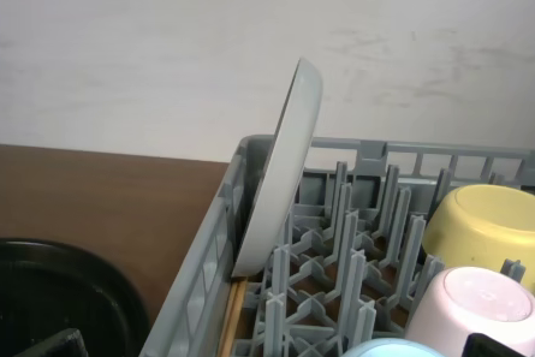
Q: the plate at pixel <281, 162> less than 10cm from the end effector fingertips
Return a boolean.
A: false
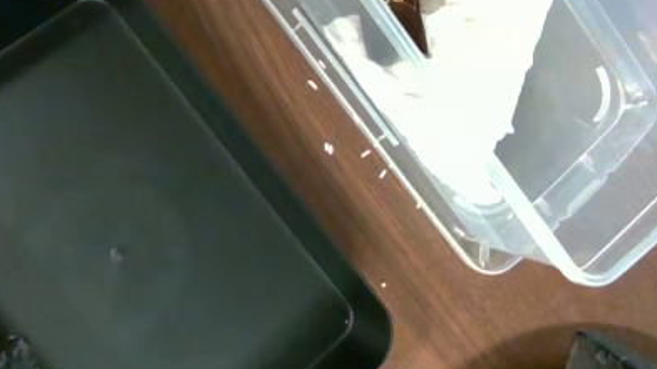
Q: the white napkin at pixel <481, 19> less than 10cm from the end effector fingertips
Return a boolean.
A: false
